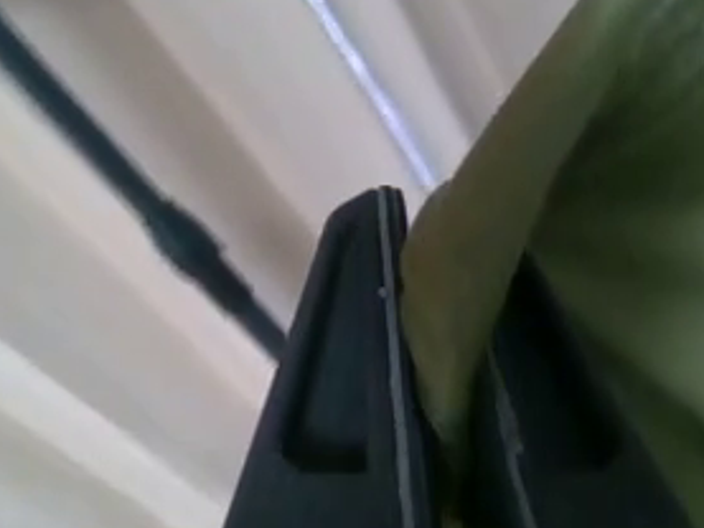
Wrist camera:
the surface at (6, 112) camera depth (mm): 676
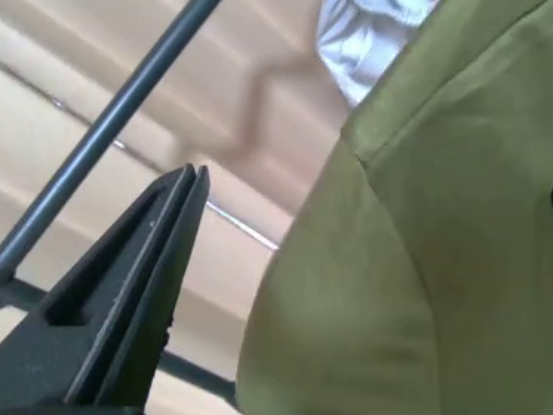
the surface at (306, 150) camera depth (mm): 741
